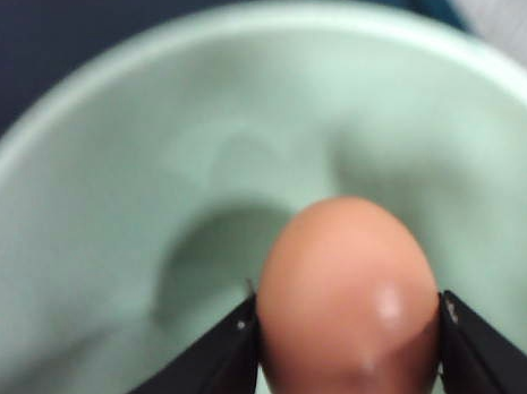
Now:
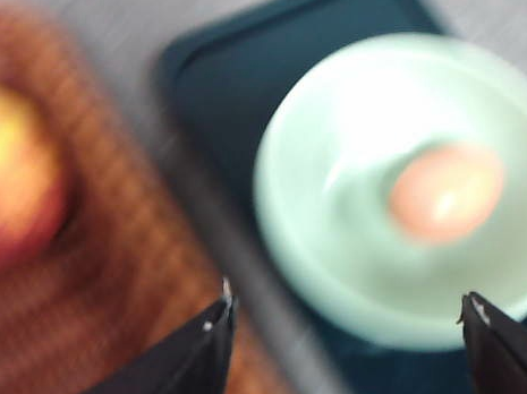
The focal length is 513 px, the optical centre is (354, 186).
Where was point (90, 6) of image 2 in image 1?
out of view
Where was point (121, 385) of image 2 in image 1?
on the gripper
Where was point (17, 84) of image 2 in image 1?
out of view
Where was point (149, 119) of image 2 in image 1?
out of view
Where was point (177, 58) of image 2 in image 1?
out of view
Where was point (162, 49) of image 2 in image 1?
out of view
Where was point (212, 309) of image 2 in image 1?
on the gripper
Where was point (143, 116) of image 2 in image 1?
out of view
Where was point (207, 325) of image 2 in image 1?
on the gripper
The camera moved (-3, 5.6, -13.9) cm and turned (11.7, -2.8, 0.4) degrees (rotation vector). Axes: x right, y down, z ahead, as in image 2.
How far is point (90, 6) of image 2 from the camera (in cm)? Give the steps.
Same point in image 1: out of view, so can't triangulate
Depth by eye ~ 29.4 cm
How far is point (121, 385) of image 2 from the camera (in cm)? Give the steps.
Same point in image 1: it moves with the camera, so can't triangulate
Depth by eye ~ 8.6 cm
